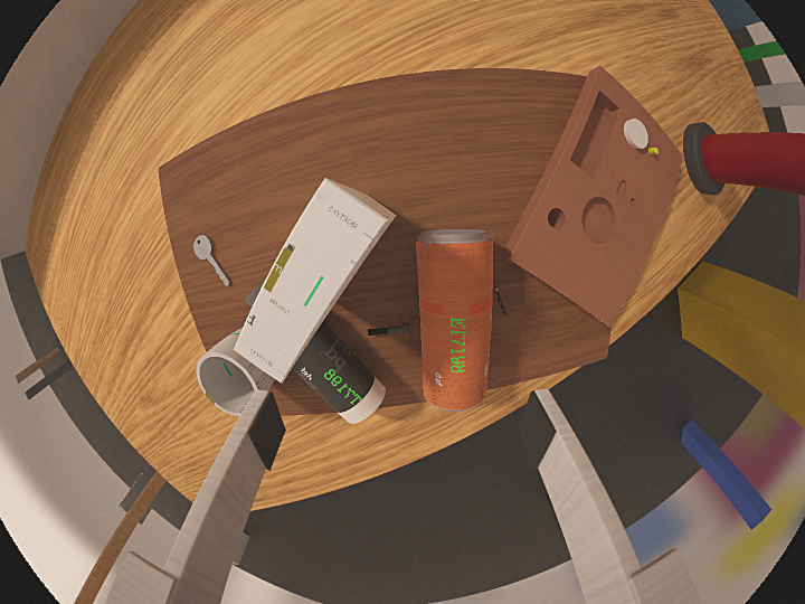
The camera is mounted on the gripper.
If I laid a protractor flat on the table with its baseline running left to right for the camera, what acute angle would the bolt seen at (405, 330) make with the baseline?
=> 7 deg
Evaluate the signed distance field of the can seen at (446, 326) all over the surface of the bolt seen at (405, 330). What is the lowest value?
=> 1.3 cm
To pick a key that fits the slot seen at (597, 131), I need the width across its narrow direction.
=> 2.6 cm
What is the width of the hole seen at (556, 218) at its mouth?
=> 1.6 cm
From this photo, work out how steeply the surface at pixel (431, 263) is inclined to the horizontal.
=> 46 deg
